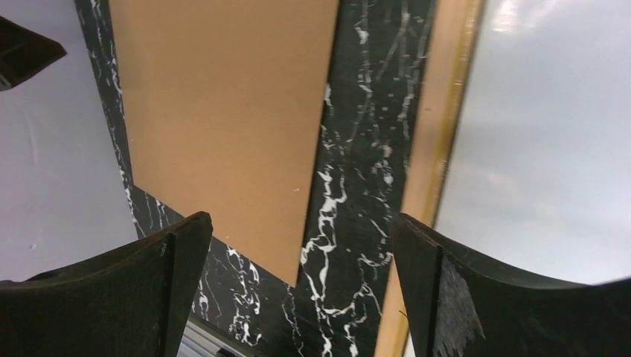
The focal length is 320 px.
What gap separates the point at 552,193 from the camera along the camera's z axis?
18.9 centimetres

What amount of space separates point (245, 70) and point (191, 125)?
0.110m

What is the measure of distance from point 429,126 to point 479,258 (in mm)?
123

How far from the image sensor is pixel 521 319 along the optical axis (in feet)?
0.190

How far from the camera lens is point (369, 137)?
0.244 m

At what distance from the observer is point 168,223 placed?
1.533ft

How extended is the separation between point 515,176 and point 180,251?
19.1 cm

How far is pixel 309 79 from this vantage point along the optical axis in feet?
0.841

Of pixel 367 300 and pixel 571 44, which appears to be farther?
pixel 367 300

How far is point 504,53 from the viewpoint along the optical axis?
18.1 cm

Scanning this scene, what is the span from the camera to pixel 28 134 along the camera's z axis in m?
0.437

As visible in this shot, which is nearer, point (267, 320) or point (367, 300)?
point (367, 300)

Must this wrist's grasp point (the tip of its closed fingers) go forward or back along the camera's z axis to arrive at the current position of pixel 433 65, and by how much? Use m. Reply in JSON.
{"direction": "forward", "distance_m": 0.037}

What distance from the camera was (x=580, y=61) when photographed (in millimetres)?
163

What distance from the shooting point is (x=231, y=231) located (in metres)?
0.379

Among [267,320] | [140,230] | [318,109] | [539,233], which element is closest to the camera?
[539,233]

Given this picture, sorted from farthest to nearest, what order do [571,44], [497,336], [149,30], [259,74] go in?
[149,30], [259,74], [571,44], [497,336]

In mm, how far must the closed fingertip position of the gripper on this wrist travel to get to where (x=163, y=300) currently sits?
66

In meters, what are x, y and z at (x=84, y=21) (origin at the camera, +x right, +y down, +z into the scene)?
(-0.304, -0.211, 0.419)

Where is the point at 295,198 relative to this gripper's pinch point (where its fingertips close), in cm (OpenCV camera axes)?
(-1.1, -0.2, 15.4)

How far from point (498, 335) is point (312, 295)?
0.290 m

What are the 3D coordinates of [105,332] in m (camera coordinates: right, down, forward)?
(-0.049, 0.035, 0.074)

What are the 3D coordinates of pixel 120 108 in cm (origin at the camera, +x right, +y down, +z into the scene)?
(-26.9, -10.0, 44.0)

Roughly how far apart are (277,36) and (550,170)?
21.5cm

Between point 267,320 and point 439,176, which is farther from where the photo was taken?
point 267,320

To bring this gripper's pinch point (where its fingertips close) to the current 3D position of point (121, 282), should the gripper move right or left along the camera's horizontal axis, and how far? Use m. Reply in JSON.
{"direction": "left", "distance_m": 0.041}

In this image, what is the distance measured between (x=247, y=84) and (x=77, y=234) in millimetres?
414
